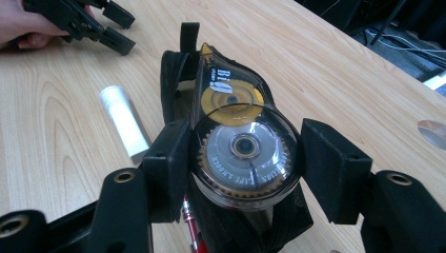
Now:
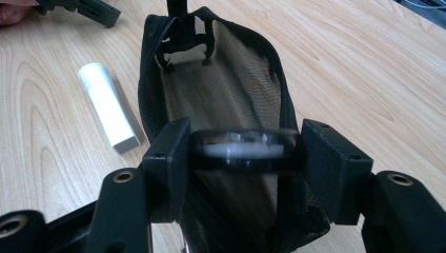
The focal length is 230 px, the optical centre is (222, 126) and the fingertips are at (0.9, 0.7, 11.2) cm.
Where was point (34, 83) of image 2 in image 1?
[57, 100]
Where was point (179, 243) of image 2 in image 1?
[185, 240]
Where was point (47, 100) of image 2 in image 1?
[69, 116]
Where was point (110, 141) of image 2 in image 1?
[128, 153]
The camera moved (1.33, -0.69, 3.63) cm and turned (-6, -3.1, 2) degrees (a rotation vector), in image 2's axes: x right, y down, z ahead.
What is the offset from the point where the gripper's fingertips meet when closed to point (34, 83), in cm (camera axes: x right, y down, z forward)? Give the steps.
In image 1: (57, 100)
Lens distortion: small
With the camera's turn undone = (57, 100) rotated by (6, 3.1, -2) degrees = (72, 82)
Disparity in x = 72 - 34 = 38 px
Pixels from centre = 72 - 222 = -150 px
Depth = (focal length · move right - pixels from centre · move ahead) / disparity = (230 · 1.33 - (-150) · 3.63) / 38 = (305.9 - (-544.5)) / 38 = 850.4 / 38 = 22.4 cm
Right of the camera ≈ -18.6 cm
Down from the camera ≈ -4.2 cm
Offset = (right, down, depth) - fingertips = (-18.6, -4.2, 22.4) - (0.9, 0.7, 11.2) = (-19.5, -4.9, 11.2) cm
Between the fingers? no
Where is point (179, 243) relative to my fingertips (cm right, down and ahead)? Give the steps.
In image 1: (185, 240)
Lens distortion: small
With the camera's turn undone = (185, 240) rotated by (6, 3.1, -2) degrees = (202, 212)
Disparity in y = 212 - 243 = -31 px
Pixels from centre = 212 - 126 = 86 px
Depth = (focal length · move down - pixels from centre · move ahead) / disparity = (230 · (-0.69) - 86 · 3.63) / (-31) = (-158.7 - 312.18) / (-31) = -470.88 / (-31) = 15.2 cm
Right of the camera = (x - centre x) · depth / focal length = (179 - 222) · 15.2 / 230 = -2.8 cm
Down from the camera = (y - centre y) · depth / focal length = (243 - 126) · 15.2 / 230 = 7.7 cm
Offset = (right, down, depth) - fingertips = (-2.8, 7.7, 15.2) - (0.9, 0.7, 11.2) = (-3.7, 7.0, 4.0) cm
Between the fingers? no
